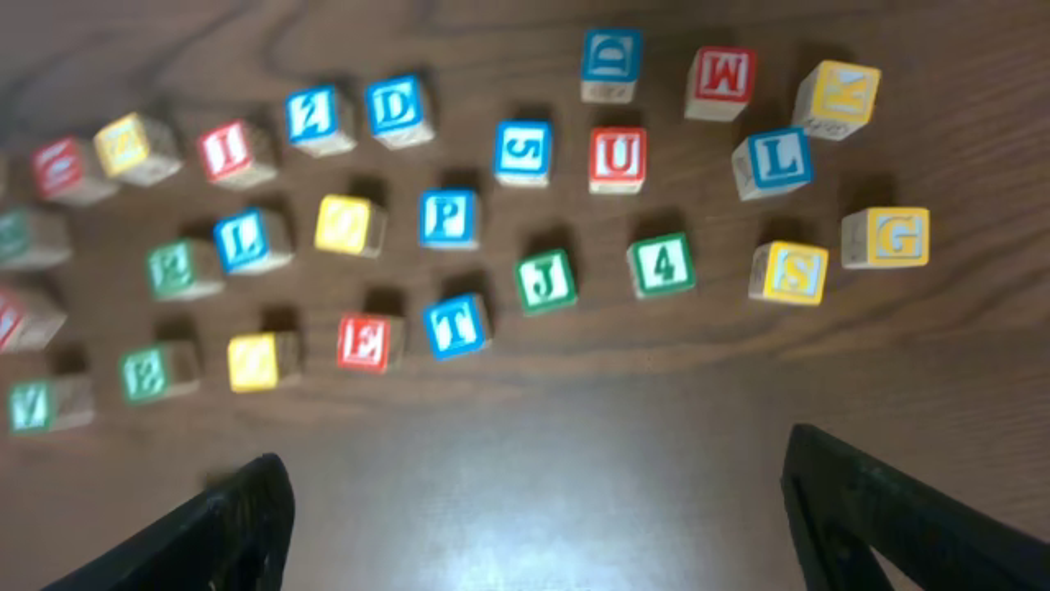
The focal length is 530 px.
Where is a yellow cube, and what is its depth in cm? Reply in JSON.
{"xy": [789, 265], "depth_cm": 28.2}
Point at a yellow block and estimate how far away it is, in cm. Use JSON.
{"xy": [253, 347], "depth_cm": 31.9}
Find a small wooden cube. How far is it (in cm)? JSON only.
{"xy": [35, 232], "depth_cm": 34.6}
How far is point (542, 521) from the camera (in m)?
0.327
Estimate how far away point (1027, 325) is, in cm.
29.5
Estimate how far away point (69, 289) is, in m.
0.369
